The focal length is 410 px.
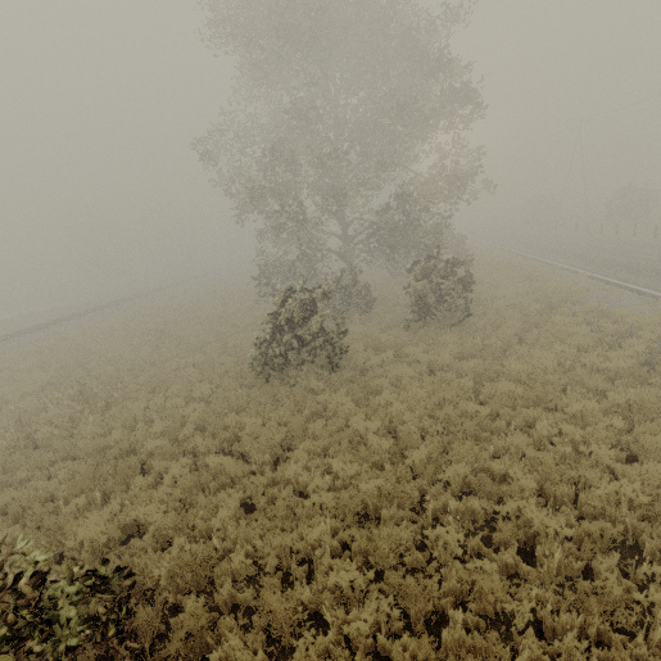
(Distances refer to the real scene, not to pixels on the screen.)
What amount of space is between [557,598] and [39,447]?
1349 centimetres

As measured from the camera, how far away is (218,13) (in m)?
20.0

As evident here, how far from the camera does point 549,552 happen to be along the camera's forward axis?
5.60 metres

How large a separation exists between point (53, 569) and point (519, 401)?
32.6ft

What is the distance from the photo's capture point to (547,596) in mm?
4761

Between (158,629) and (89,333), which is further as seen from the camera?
(89,333)

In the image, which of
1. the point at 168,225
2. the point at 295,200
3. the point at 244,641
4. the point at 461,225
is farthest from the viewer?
the point at 461,225

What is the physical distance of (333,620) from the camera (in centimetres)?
500

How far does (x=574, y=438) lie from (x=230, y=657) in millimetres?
7109

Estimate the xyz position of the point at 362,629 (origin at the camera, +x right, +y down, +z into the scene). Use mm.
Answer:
(385, 3626, 4720)

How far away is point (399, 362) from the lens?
14038mm

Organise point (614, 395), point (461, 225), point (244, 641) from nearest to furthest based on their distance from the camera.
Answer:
point (244, 641)
point (614, 395)
point (461, 225)

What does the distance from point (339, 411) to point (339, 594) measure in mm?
5150

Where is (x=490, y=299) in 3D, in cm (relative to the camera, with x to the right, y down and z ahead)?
(772, -139, 2040)

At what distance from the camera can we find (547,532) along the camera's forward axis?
18.9ft

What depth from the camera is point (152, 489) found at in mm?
7860

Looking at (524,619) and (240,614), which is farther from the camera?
(240,614)

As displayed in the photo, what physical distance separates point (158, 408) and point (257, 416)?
14.1 ft

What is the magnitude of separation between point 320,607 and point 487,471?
4.09 metres

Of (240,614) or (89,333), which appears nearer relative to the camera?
(240,614)
